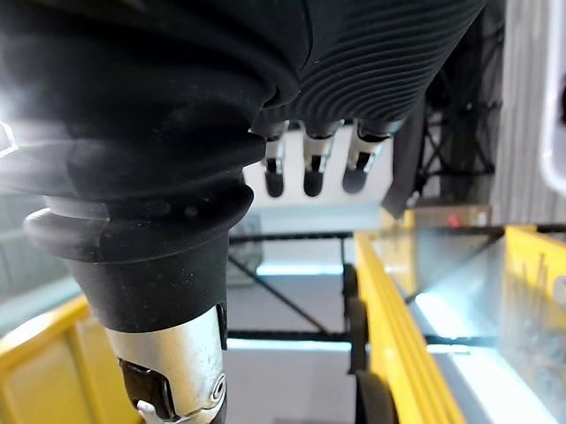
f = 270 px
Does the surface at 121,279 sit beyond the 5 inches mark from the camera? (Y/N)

N.

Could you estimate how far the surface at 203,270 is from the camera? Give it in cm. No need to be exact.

8 centimeters.

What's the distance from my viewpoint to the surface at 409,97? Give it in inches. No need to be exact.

3 inches.

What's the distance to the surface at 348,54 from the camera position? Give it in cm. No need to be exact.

7 centimeters.

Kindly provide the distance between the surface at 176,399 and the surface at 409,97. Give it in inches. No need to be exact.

5 inches.

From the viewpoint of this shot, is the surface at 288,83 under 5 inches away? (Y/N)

Y.

